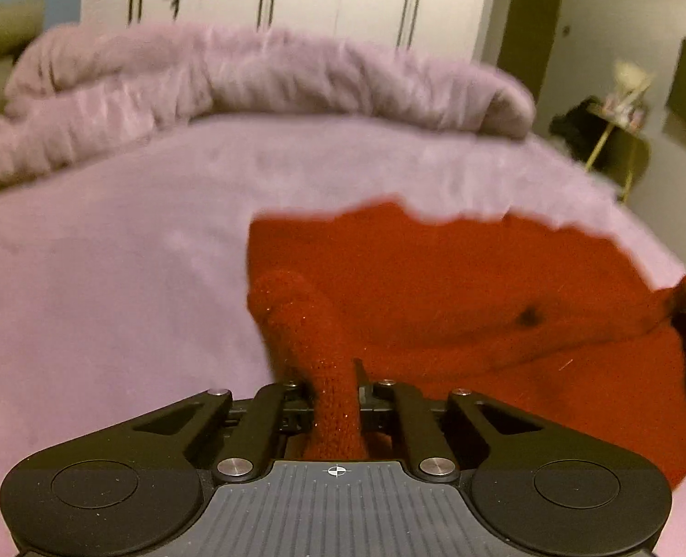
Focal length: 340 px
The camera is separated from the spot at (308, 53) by 64 cm.
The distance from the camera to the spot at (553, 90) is 220 cm.
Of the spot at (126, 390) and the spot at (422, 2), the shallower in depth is the spot at (126, 390).
